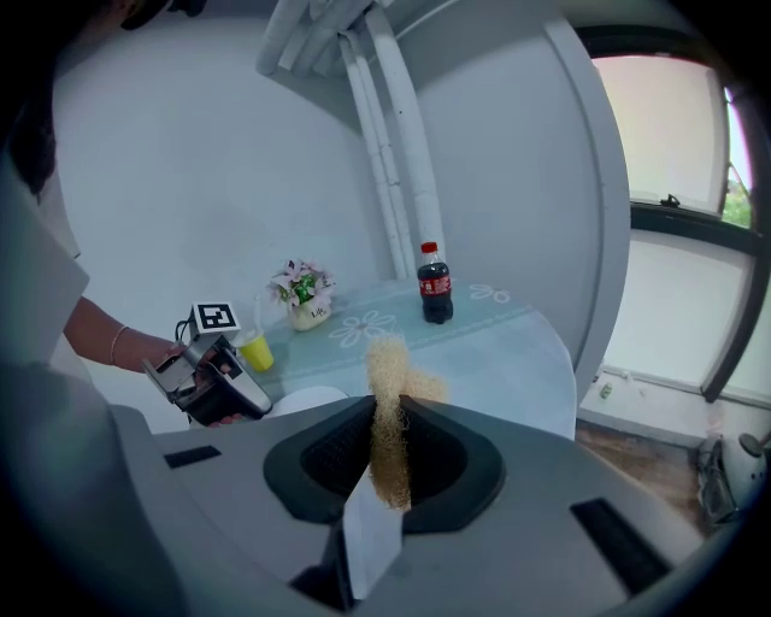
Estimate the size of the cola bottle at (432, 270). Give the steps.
True size ~ 15.9 cm
Endpoints: (428, 242), (441, 323)
Apparent size = sqrt((441 - 428)**2 + (323 - 242)**2) = 82 px
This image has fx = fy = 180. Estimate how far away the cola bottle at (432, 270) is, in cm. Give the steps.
Distance = focal length * true size / apparent size = 180 * 15.9 / 82 = 34.9 cm
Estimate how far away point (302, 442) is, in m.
0.05
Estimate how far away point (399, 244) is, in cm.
74.0
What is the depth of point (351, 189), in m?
0.89
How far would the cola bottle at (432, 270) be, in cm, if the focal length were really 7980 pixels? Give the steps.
Distance = focal length * true size / apparent size = 7980 * 15.9 / 82 = 1547.3 cm
